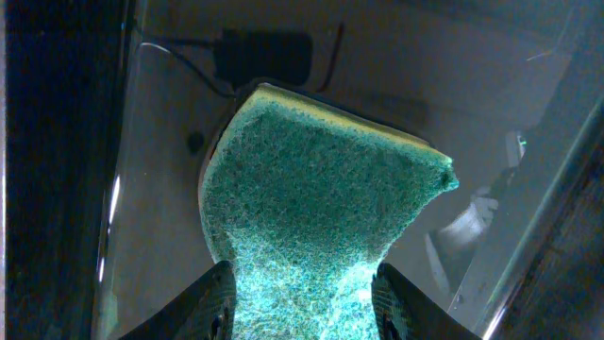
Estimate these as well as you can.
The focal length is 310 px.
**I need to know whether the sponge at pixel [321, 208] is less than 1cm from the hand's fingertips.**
nope

